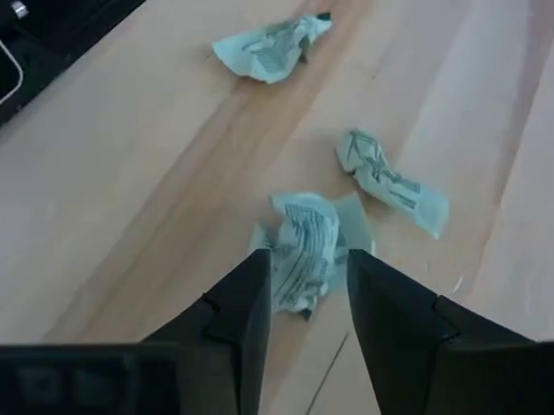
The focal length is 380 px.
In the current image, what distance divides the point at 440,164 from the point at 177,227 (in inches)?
4.38

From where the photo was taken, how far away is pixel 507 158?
16.5cm

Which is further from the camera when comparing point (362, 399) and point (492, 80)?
point (492, 80)

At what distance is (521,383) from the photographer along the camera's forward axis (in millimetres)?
44

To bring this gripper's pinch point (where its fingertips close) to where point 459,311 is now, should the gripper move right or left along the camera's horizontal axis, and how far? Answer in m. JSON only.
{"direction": "right", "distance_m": 0.023}

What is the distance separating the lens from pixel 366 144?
14.5 cm

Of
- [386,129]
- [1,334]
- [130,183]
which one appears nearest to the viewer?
[1,334]

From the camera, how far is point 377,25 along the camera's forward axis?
7.54 inches

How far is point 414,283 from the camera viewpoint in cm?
8.6

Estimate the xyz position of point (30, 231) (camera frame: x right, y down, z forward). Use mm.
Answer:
(-85, 8, 131)

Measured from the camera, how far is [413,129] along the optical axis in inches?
6.54

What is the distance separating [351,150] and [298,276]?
57mm

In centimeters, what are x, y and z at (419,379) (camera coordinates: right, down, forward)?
(2.6, 3.2, 6.8)

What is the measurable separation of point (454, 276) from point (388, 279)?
66mm

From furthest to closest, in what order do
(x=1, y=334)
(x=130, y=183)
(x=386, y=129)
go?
1. (x=386, y=129)
2. (x=130, y=183)
3. (x=1, y=334)

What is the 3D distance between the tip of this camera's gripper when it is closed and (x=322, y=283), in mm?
13

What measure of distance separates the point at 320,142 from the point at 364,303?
81 mm

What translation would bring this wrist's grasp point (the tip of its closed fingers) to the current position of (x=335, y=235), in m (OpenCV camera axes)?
(0.007, -0.009, 0.013)

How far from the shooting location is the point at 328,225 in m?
0.12

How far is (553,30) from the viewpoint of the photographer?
204 millimetres

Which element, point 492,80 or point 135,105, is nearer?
point 135,105

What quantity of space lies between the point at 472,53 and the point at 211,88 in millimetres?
134

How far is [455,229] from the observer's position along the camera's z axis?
148 millimetres

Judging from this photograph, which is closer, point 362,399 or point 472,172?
point 362,399

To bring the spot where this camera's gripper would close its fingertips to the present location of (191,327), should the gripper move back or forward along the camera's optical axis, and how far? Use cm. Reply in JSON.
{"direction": "back", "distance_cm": 4.5}

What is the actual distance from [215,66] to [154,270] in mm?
95

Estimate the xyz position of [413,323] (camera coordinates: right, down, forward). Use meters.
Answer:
(0.026, 0.022, 0.070)
